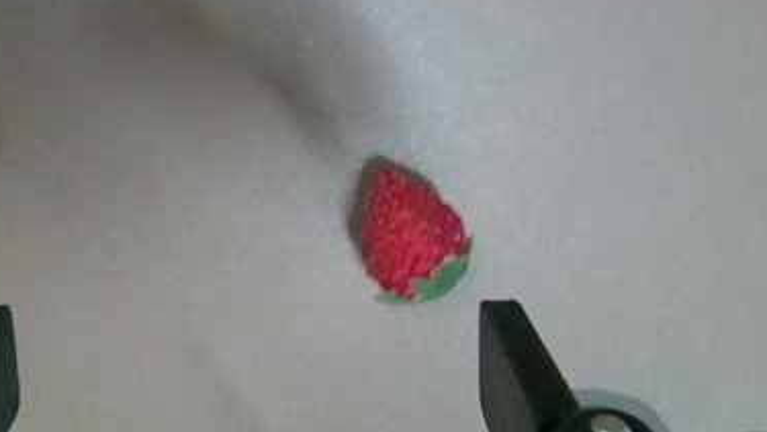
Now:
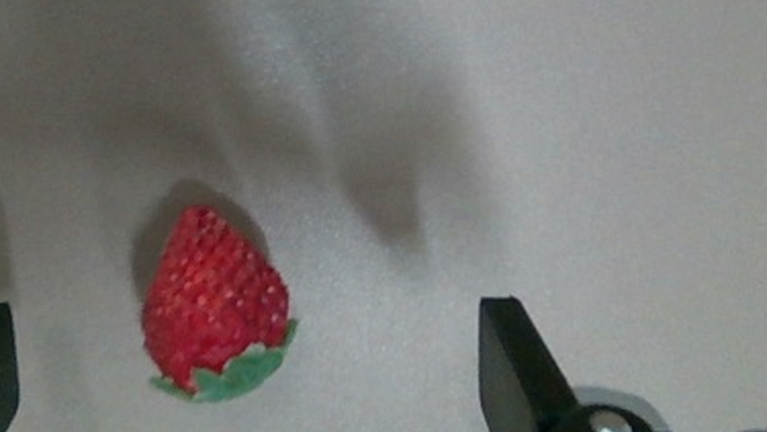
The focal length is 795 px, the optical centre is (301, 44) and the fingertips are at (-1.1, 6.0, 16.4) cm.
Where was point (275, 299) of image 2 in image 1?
[454, 224]
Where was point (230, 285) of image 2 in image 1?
[421, 219]
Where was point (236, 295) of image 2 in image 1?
[427, 225]
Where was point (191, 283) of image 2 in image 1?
[394, 223]
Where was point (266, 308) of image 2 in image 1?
[450, 231]
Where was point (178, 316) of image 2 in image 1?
[392, 246]
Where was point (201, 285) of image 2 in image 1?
[402, 223]
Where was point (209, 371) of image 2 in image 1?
[421, 279]
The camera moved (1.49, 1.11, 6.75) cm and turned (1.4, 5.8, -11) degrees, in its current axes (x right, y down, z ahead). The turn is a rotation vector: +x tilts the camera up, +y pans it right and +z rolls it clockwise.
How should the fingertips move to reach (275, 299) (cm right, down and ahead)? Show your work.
Same point in image 1: (454, 224)
Lens distortion: small
Without the rotation = (454, 224) rotated by (-1.4, -5.8, 11) degrees = (334, 260)
Shift in x = 334 - 275 = 59 px
Pixels from centre = 334 - 301 = 33 px
Depth = (focal length × move right - pixels from centre × move ahead) / shift = (795 × 1.49 - 33 × 6.75) / 59 = (1184.55 - 222.75) / 59 = 961.8 / 59 = 16.3 cm
Right of the camera = (x - centre x) × depth / focal length = (275 - 301) × 16.3 / 795 = -0.5 cm
Down from the camera = (y - centre y) × depth / focal length = (299 - 44) × 16.3 / 795 = 5.2 cm
From the fingertips = (right, down, depth) - fingertips = (-0.5, 5.2, 16.3) - (-1.1, 6.0, 16.4) = (0.6, -0.8, -0.1) cm
Would the fingertips close on that exact spot? yes
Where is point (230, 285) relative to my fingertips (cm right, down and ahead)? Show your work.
Same point in image 1: (421, 219)
Lens distortion: small
Without the rotation = (421, 219) rotated by (-1.4, -5.8, 11) degrees = (303, 250)
Shift in x = 303 - 230 = 73 px
Pixels from centre = 303 - 301 = 2 px
Depth = (focal length × move right - pixels from centre × move ahead) / shift = (795 × 1.49 - 2 × 6.75) / 73 = (1184.55 - 13.5) / 73 = 1171.05 / 73 = 16.0 cm
Right of the camera = (x - centre x) × depth / focal length = (230 - 301) × 16.0 / 795 = -1.4 cm
Down from the camera = (y - centre y) × depth / focal length = (285 - 44) × 16.0 / 795 = 4.9 cm
From the fingertips = (right, down, depth) - fingertips = (-1.4, 4.9, 16.0) - (-1.1, 6.0, 16.4) = (-0.3, -1.1, -0.4) cm
Would the fingertips close on that exact spot? maybe
